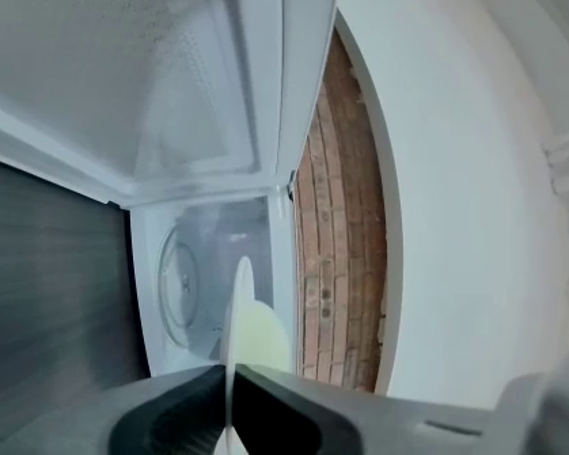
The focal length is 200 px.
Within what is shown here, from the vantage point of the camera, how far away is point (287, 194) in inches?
10.89

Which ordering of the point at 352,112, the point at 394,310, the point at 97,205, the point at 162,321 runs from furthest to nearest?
the point at 352,112, the point at 394,310, the point at 162,321, the point at 97,205

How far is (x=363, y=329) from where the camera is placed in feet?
2.534

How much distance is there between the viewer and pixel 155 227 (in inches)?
10.96

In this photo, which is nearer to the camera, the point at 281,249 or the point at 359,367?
the point at 281,249

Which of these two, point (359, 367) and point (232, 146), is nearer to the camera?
point (232, 146)

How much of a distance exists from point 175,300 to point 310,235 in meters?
0.566

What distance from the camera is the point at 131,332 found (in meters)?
0.224

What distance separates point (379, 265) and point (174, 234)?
0.753 m

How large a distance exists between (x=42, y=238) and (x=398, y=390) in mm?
1074

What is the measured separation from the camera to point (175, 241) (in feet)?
1.122

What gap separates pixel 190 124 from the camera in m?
0.140

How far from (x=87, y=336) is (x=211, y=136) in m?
0.260

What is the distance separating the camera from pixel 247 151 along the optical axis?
184 mm

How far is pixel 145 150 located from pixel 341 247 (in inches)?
29.07

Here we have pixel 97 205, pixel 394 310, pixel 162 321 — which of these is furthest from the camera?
pixel 394 310

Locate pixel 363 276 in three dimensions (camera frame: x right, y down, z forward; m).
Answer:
(0.312, 0.181, 0.792)

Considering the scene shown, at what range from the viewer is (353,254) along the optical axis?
0.797 meters

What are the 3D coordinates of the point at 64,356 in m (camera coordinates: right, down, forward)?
(-0.223, 0.127, 0.105)

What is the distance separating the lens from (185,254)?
1.270ft

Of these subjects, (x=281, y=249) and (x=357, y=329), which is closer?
(x=281, y=249)

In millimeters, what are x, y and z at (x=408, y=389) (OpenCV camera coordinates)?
(538, 599, 639)

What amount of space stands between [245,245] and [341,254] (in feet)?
1.364
